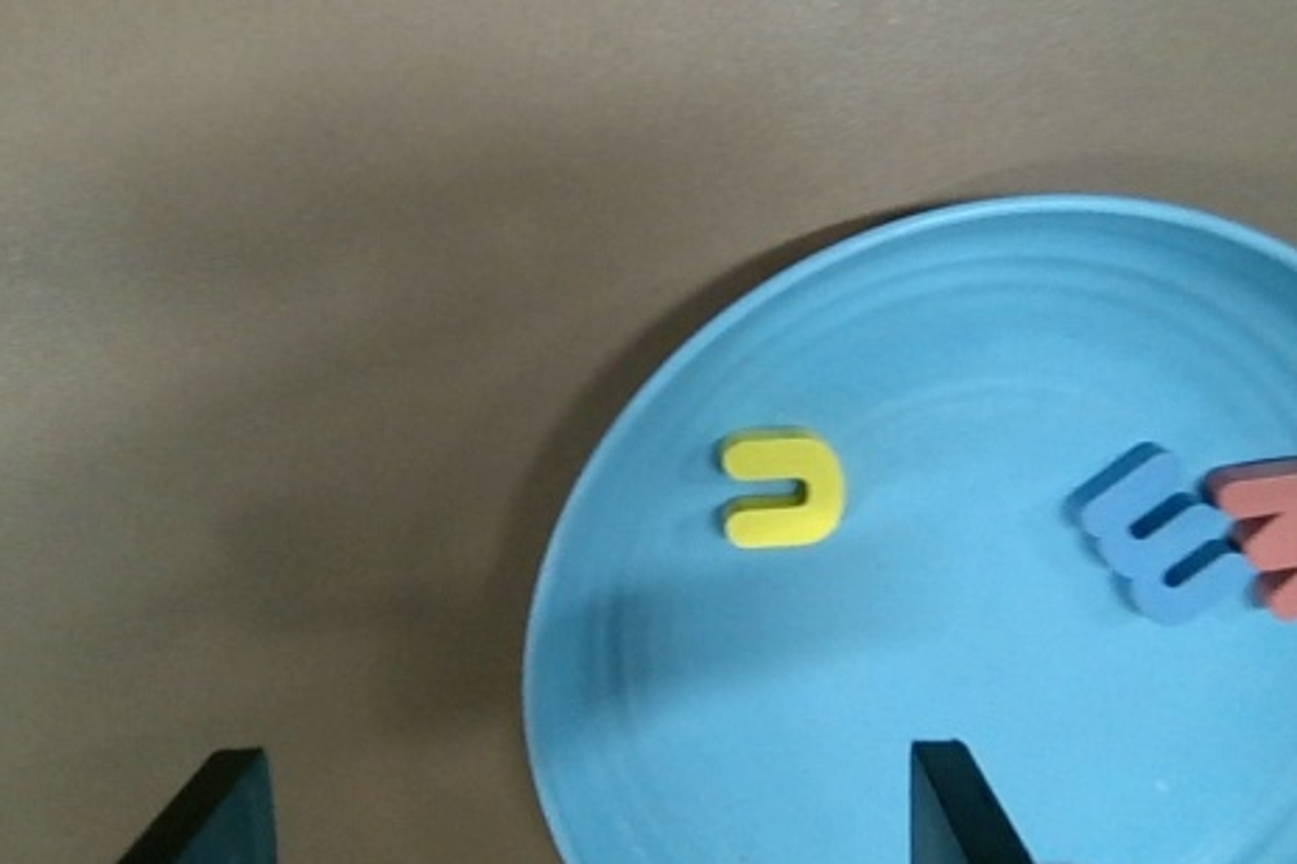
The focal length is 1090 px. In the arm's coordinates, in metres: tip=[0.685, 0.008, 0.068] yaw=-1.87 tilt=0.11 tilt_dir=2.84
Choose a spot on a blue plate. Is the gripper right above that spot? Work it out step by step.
Blue plate: pixel (725, 697)
Spot straight below the gripper: (609, 593)
Offset right in the image ≈ 0.024 m
Offset up in the image ≈ -0.029 m
Image right, in the arm's axes = (cos(yaw), sin(yaw)) = (cos(-1.87), sin(-1.87)) = (-0.295, -0.956)
Image up, in the arm's axes = (-sin(yaw), cos(yaw)) = (0.956, -0.295)
Move = offset right × image right + offset up × image up = 0.024 × (-0.295, -0.956) + (-0.029) × (0.956, -0.295) = (-0.035, -0.014) m
Target = tip + move = (0.685, 0.008) + (-0.035, -0.014) = (0.650, -0.006) m
Length of the move = √((-0.035)² + (-0.014)²) = 0.038 m
Lined up (within 0.02 m)? 0.038 ≥ 0.02, so no
